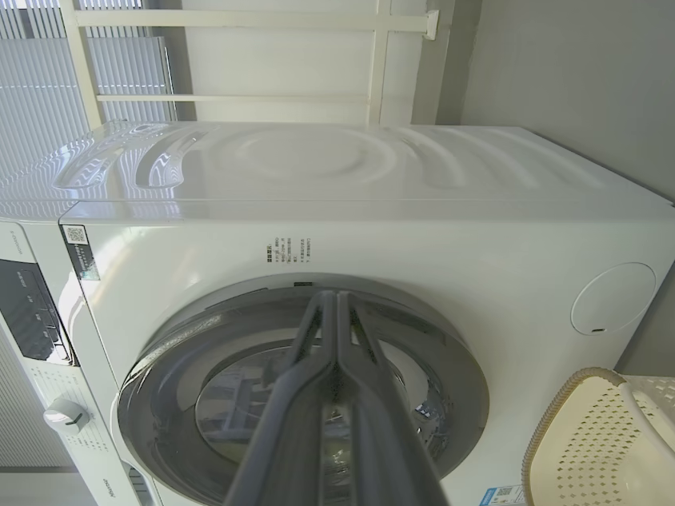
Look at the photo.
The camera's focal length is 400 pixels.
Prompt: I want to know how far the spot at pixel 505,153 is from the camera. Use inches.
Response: 20.7 inches

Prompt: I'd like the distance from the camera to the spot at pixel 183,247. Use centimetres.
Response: 37.0 centimetres

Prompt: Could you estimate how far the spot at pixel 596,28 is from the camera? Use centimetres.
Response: 57.2 centimetres

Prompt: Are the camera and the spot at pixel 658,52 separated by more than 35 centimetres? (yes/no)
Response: Yes

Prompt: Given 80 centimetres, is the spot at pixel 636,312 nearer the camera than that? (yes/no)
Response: Yes

